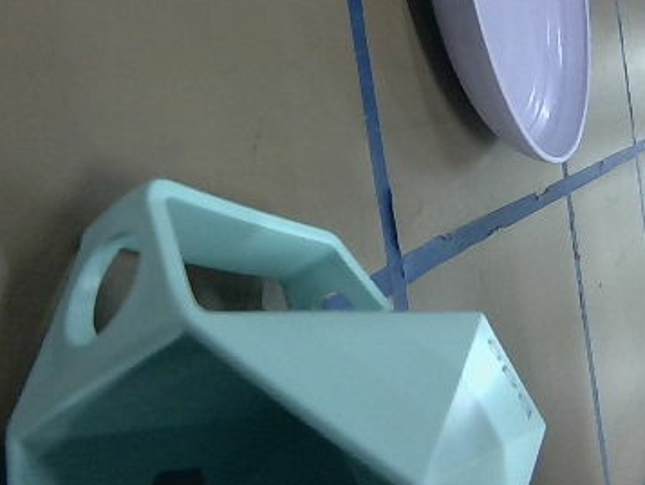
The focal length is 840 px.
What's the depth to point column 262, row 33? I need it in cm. 22.9 centimeters
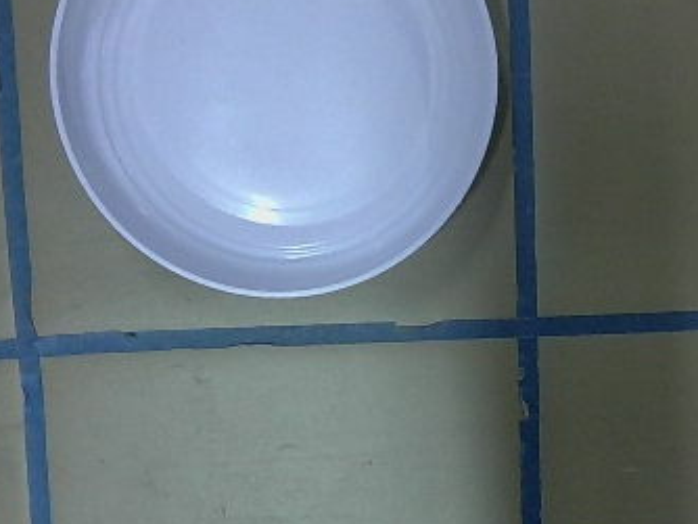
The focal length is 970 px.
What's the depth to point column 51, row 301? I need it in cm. 49.1 centimeters
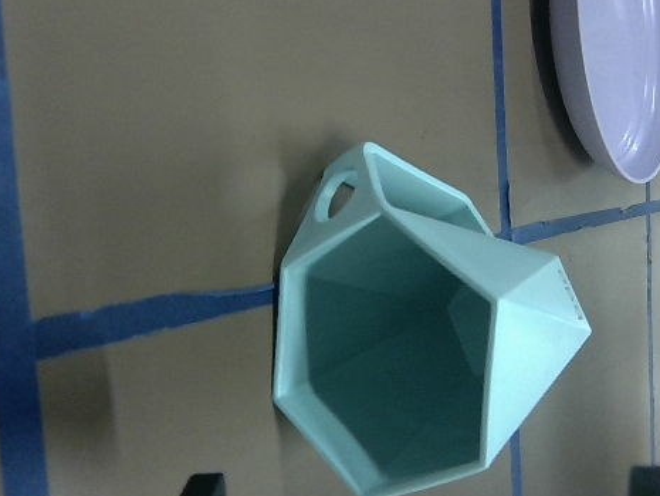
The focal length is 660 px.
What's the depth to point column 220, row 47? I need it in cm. 19.7 centimeters
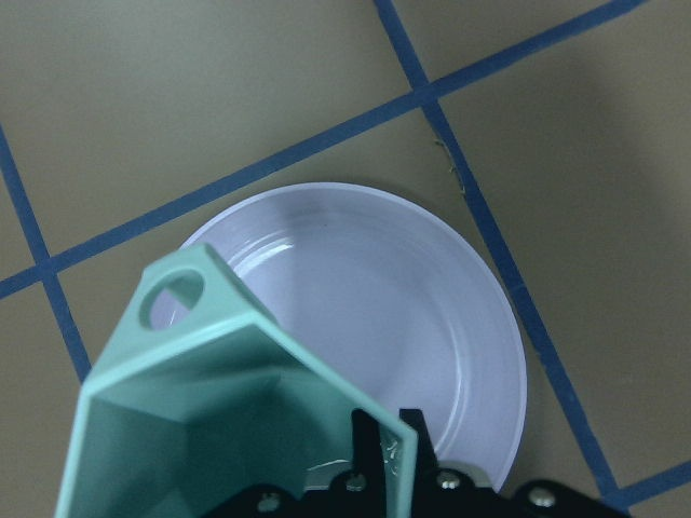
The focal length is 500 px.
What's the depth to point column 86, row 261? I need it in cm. 29.0 centimeters
